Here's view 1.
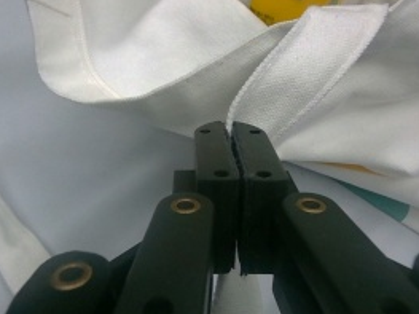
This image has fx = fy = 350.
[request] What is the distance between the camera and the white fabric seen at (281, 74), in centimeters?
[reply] 11.7 centimetres
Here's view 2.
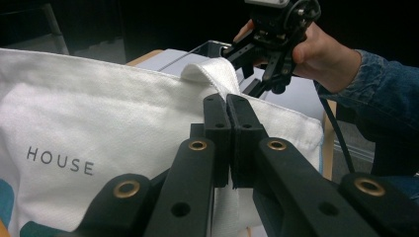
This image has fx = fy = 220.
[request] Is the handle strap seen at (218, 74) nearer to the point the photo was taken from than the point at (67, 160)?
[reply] yes
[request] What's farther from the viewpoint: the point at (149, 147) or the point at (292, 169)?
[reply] the point at (149, 147)
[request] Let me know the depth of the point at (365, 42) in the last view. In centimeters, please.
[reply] 85.0 centimetres
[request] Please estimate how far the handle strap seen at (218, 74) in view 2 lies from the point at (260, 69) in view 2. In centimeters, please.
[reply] 53.2 centimetres
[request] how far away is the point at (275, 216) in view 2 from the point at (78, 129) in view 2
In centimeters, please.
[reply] 15.9 centimetres
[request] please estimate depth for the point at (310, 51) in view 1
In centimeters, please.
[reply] 11.4 centimetres
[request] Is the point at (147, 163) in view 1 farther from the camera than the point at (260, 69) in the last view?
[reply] no
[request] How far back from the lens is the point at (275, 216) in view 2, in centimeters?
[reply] 6.9 centimetres
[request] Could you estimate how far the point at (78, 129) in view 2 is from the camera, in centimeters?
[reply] 16.6 centimetres
